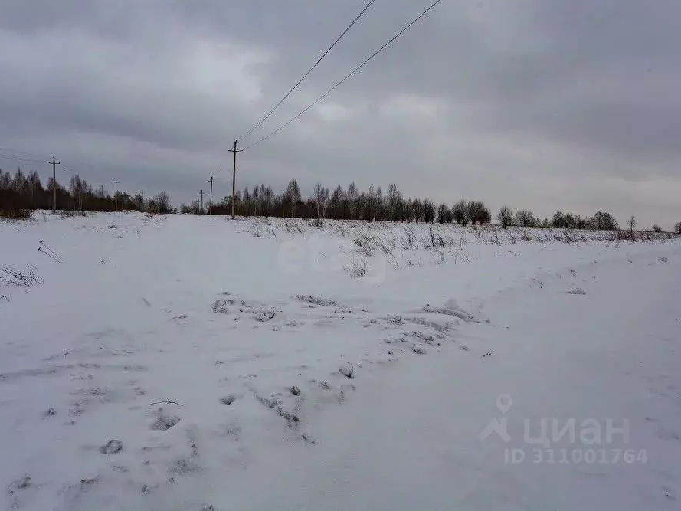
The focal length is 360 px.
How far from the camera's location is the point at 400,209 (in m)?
71.9

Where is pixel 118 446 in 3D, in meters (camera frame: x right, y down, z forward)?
(-1.44, 1.23, 2.32)

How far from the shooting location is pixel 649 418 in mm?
3170

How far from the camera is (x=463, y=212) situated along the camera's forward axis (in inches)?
3057

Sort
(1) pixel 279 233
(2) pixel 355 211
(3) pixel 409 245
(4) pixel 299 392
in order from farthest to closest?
(2) pixel 355 211, (1) pixel 279 233, (3) pixel 409 245, (4) pixel 299 392

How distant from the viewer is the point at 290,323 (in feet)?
16.1

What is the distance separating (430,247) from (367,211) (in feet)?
189

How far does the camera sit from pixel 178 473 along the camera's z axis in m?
2.22

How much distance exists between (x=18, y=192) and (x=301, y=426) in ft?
236

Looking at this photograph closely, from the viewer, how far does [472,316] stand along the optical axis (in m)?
5.61

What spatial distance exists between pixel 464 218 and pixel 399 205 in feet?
43.0

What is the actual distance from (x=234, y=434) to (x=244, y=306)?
9.78ft

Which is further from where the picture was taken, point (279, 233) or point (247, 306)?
point (279, 233)

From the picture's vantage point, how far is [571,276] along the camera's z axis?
894 centimetres

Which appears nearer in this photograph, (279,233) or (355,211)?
(279,233)

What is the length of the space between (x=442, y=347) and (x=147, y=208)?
86.6m

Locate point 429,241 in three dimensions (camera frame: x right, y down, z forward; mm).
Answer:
(3622, -570, 14557)

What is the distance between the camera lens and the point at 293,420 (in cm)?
285

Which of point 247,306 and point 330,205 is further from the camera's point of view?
point 330,205

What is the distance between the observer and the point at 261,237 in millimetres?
15052

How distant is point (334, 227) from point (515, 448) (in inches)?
711

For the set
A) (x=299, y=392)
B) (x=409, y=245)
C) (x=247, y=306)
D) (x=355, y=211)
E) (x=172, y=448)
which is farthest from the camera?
(x=355, y=211)

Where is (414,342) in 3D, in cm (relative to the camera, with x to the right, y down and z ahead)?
(93, 109, 449)
